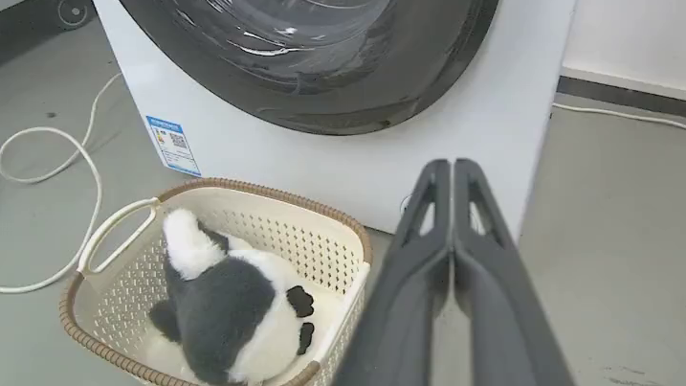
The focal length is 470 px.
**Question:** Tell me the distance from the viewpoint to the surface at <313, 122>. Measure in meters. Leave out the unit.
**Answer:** 0.565

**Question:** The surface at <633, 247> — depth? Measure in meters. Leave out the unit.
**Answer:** 0.689

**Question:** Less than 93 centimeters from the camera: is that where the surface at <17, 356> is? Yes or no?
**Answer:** yes

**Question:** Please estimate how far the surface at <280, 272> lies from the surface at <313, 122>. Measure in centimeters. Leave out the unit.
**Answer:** 18.0

